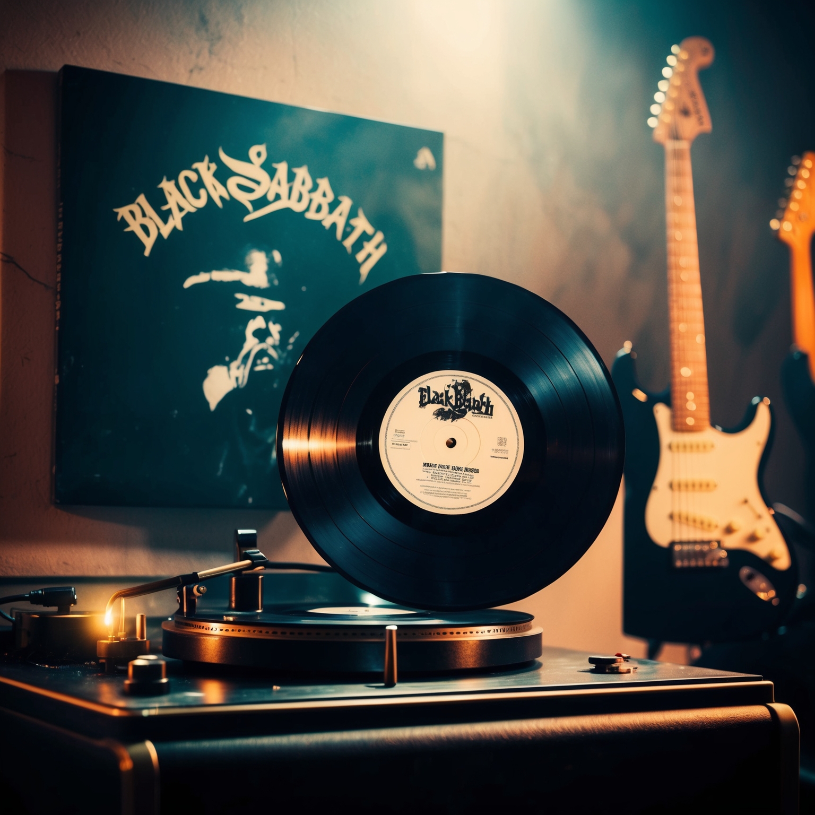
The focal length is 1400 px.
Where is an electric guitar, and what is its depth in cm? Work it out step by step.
Location: (677, 444)
Endpoints: (673, 49), (705, 640)
Apparent size = sqrt((705 - 673)**2 + (640 - 49)**2) = 592 px
Real size ~ 82.6 cm
Distance from the camera = focal length * real size / apparent size = 1400 * 82.6 / 592 = 195.3 cm
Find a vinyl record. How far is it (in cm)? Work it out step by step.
Location: (451, 442)
Endpoints: (282, 410), (620, 474)
Apparent size = sqrt((620 - 282)**2 + (474 - 410)**2) = 344 px
Real size ~ 33.6 cm
Distance from the camera = focal length * real size / apparent size = 1400 * 33.6 / 344 = 136.7 cm
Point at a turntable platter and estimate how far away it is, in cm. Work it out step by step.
Location: (354, 638)
Endpoints: (165, 638), (540, 641)
Apparent size = sqrt((540 - 165)**2 + (641 - 638)**2) = 375 px
Real size ~ 34.6 cm
Distance from the camera = focal length * real size / apparent size = 1400 * 34.6 / 375 = 129.2 cm
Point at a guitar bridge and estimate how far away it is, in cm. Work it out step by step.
Location: (699, 554)
Endpoints: (670, 553), (727, 556)
Apparent size = sqrt((727 - 670)**2 + (556 - 553)**2) = 57 px
Real size ~ 7.8 cm
Distance from the camera = focal length * real size / apparent size = 1400 * 7.8 / 57 = 191.6 cm
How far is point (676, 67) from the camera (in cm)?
208.2
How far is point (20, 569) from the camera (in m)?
1.635
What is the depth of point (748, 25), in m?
2.164
